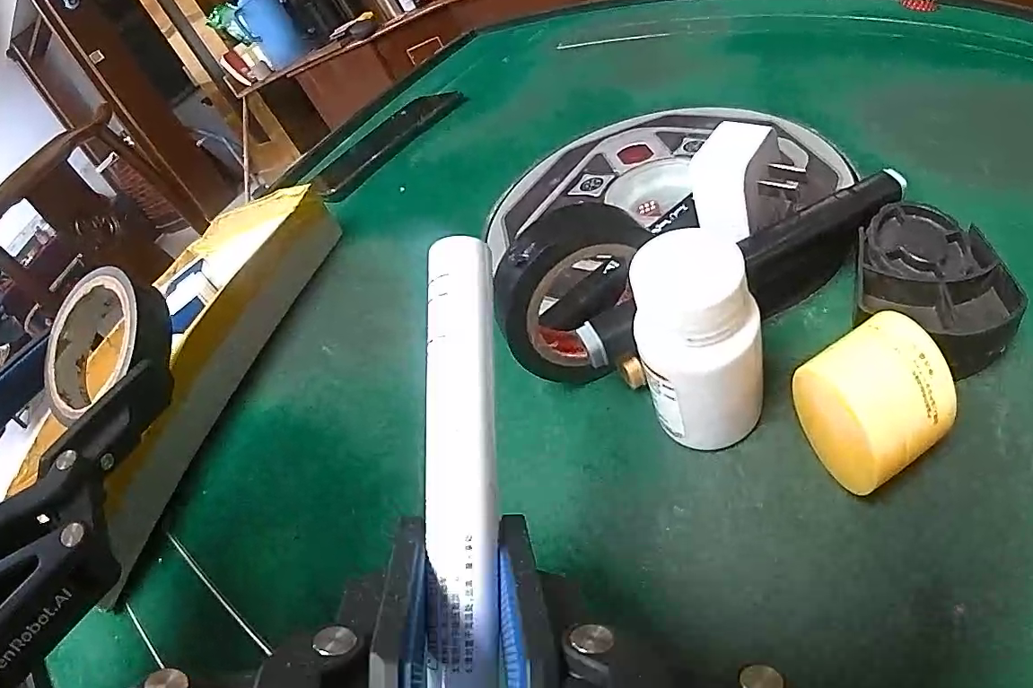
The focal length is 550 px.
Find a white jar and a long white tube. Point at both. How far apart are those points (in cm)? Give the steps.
White jar: pixel (696, 324), depth: about 12.2 cm
Long white tube: pixel (462, 518), depth: about 10.6 cm
Offset in the image plane: about 6.9 cm
Depth offset = 12.2 - 10.6 = 1.6 cm
Straight-line distance = sqrt(offset in the image plane^2 + depth offset^2) = sqrt(6.9^2 + 1.6^2) = 7.1 cm
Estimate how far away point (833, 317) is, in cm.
16.2
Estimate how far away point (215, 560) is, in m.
0.219
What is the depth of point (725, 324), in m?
0.121
